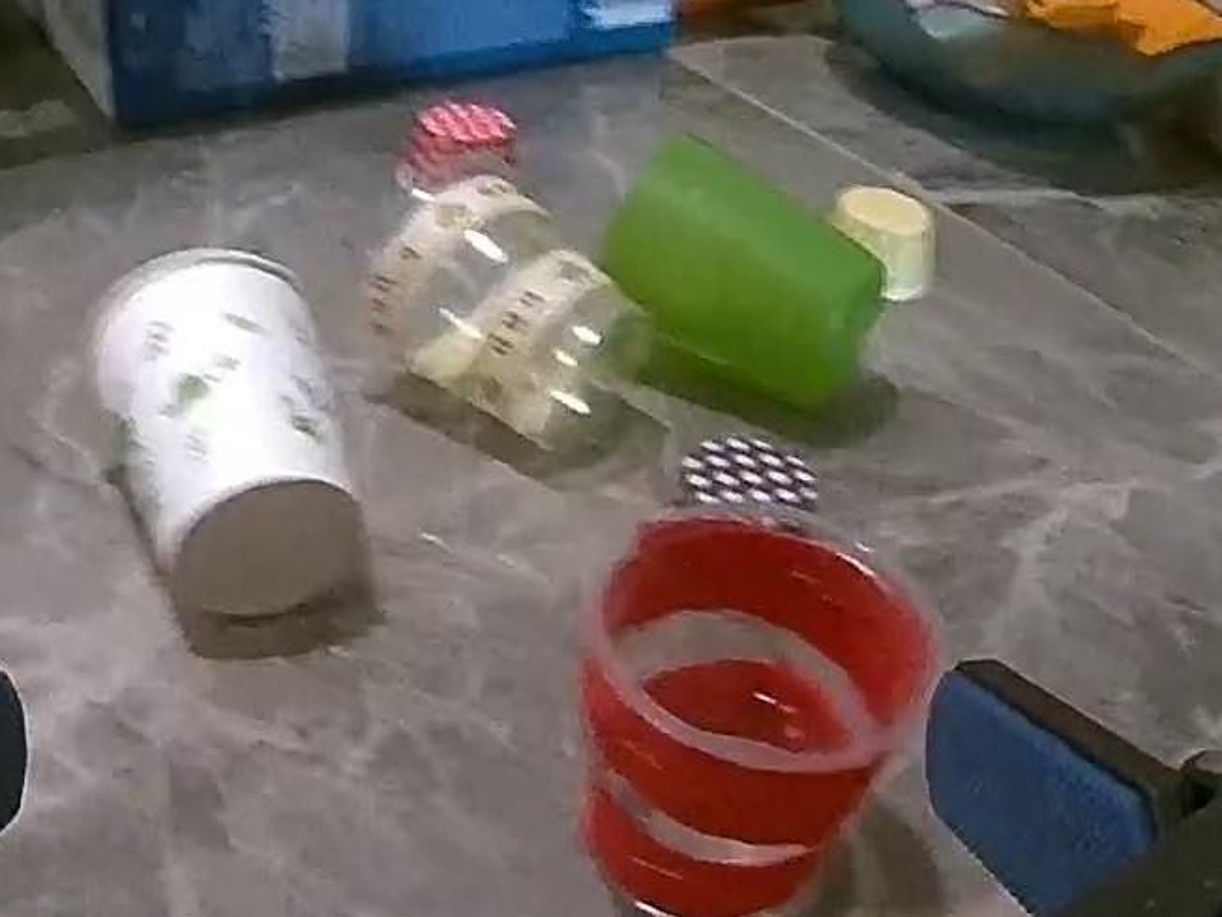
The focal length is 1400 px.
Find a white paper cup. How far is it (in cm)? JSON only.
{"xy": [231, 432], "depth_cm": 34.4}
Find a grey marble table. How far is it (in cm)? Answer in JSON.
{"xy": [1131, 450], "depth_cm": 45.5}
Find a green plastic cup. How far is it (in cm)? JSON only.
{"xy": [737, 272], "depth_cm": 43.6}
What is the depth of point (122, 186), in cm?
56.2
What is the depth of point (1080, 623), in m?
0.38
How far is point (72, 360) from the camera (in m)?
0.46
